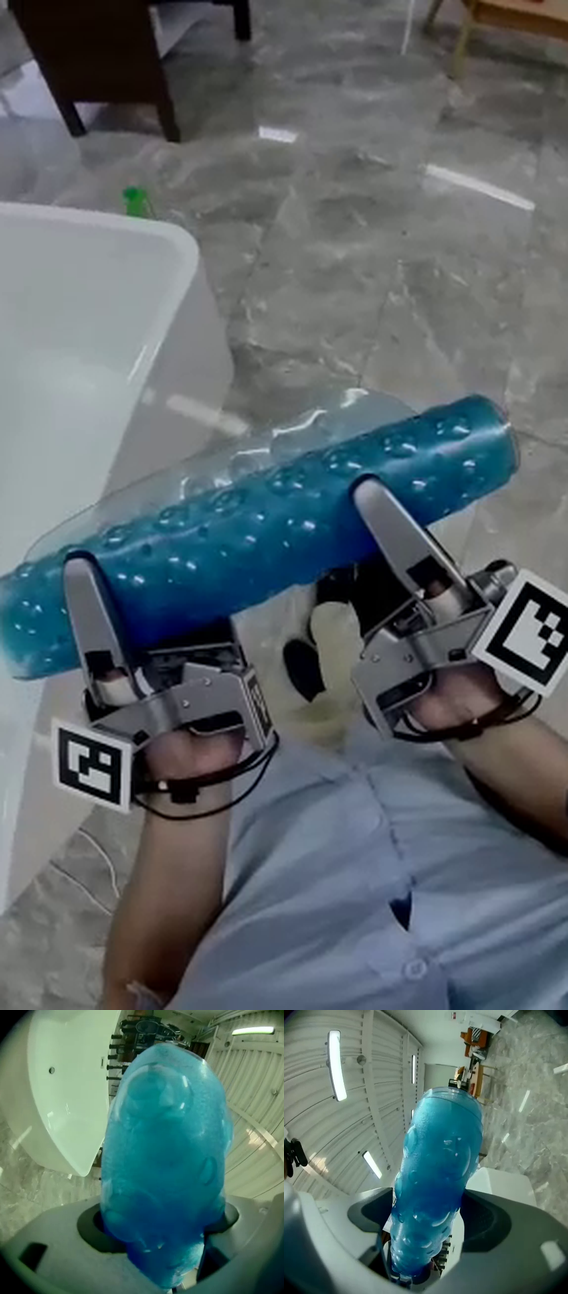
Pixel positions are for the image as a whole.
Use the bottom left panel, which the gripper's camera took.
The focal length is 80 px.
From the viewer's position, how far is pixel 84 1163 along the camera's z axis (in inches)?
31.12

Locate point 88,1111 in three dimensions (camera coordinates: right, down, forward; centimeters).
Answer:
(-53.5, -38.3, 73.7)

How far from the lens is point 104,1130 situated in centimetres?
108.2

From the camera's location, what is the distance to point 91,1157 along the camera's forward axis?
89.7 centimetres

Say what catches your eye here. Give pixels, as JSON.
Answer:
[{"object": "mat", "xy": [164, 1176]}]

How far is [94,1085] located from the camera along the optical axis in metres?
0.692

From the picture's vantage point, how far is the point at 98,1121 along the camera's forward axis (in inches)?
36.14

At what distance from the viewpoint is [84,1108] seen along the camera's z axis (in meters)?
0.677

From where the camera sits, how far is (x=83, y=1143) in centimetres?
74.9

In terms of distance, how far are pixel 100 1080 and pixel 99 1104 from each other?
27.0 centimetres

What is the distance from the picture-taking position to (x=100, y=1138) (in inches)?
40.51

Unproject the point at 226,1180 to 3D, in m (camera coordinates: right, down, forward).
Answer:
(2.374, 0.859, 1.602)
